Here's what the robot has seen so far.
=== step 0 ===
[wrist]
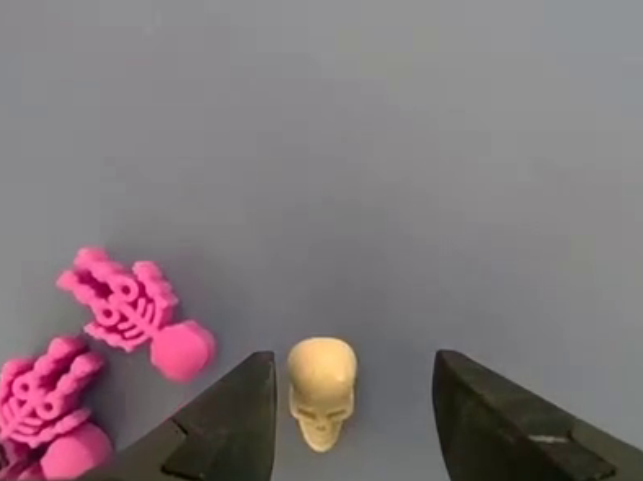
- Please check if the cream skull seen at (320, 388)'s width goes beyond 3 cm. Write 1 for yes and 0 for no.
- 0
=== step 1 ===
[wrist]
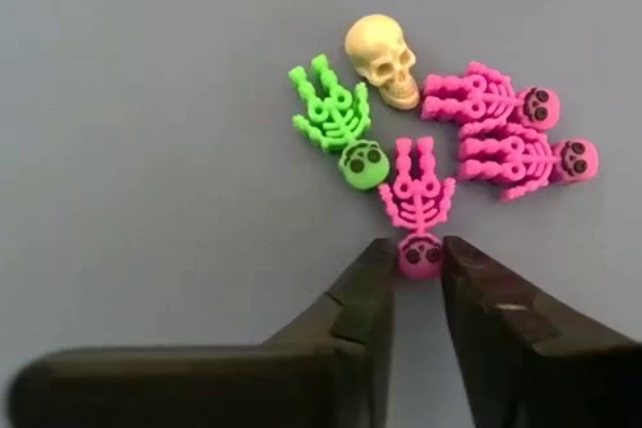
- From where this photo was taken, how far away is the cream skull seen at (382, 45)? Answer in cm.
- around 10.4 cm
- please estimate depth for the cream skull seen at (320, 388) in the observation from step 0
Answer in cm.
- around 10.8 cm
